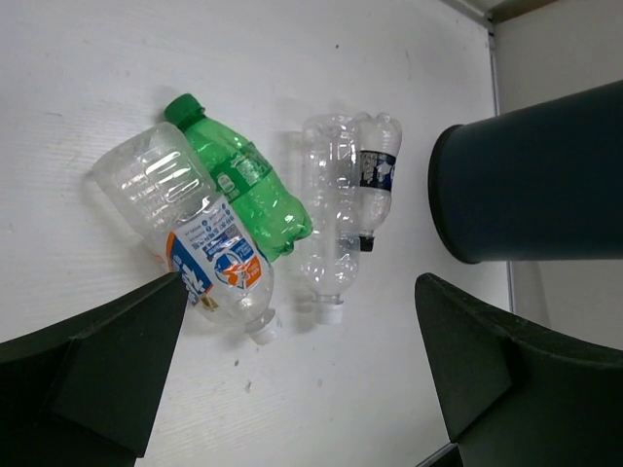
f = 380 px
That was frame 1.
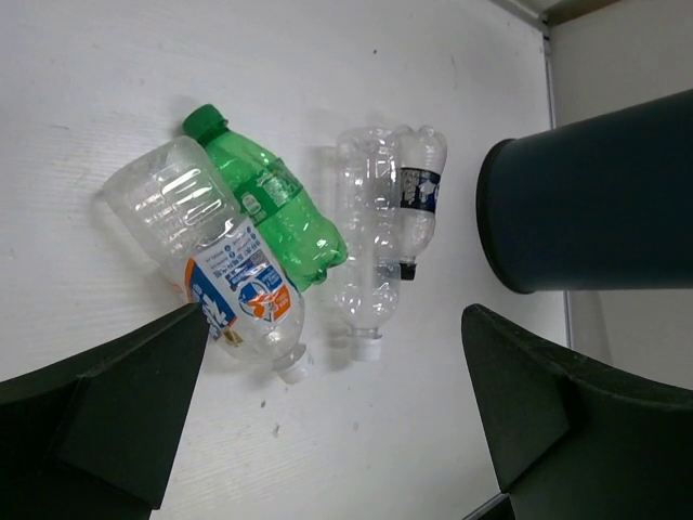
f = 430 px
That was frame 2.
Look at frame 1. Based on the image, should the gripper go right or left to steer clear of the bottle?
right

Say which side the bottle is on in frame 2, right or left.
left

